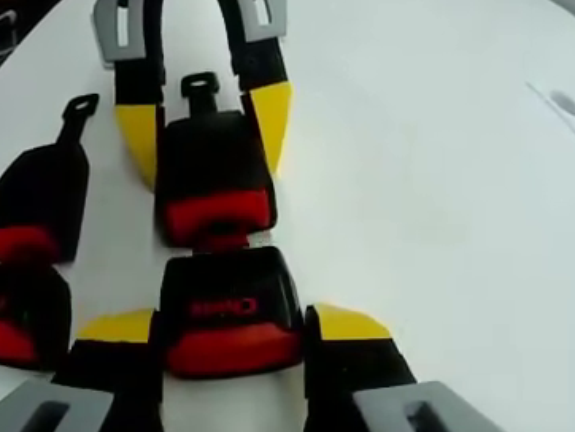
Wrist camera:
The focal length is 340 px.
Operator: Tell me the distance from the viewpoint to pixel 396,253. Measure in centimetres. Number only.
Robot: 15.8
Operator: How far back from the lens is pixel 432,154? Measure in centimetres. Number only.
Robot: 20.0
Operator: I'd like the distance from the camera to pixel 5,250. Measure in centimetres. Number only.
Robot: 11.8
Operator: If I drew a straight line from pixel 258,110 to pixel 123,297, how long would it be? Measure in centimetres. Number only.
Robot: 11.0
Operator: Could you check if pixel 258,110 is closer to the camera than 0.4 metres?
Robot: Yep.
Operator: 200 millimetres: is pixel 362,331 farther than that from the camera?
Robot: Nope.
